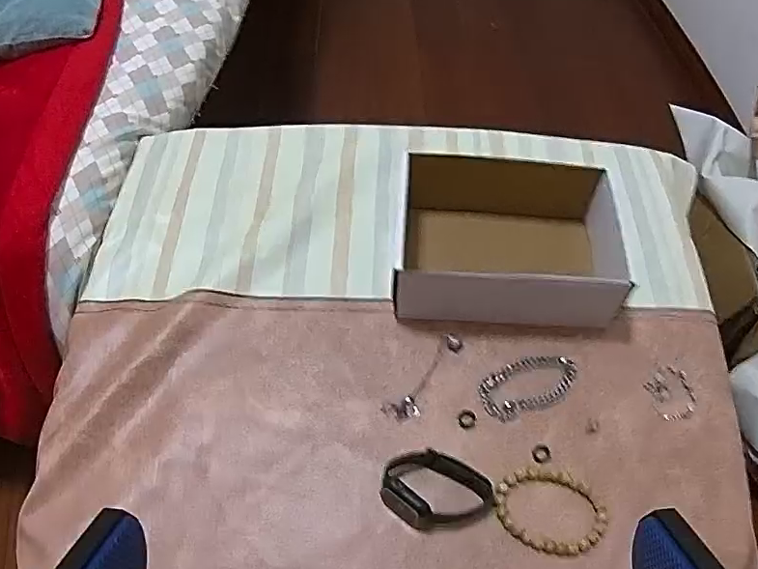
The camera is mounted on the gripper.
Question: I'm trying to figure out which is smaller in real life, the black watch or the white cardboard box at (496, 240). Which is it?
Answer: black watch

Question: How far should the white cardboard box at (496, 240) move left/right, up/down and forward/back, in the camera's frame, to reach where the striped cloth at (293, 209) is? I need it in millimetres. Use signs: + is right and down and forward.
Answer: (-178, -30, +11)

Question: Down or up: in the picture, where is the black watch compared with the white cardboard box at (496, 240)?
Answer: down

